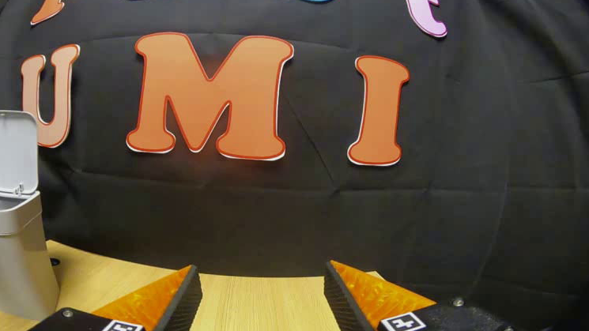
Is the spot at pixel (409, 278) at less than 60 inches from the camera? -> yes
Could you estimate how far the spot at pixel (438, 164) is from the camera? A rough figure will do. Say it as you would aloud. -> twenty-five inches
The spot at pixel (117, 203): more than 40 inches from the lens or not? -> no
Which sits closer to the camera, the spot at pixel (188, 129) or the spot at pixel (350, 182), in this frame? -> the spot at pixel (188, 129)
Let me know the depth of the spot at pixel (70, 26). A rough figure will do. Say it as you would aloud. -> fifteen inches
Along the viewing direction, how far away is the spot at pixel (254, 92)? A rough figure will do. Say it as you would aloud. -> twenty inches
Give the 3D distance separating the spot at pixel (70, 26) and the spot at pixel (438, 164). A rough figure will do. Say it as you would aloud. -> forty-five inches
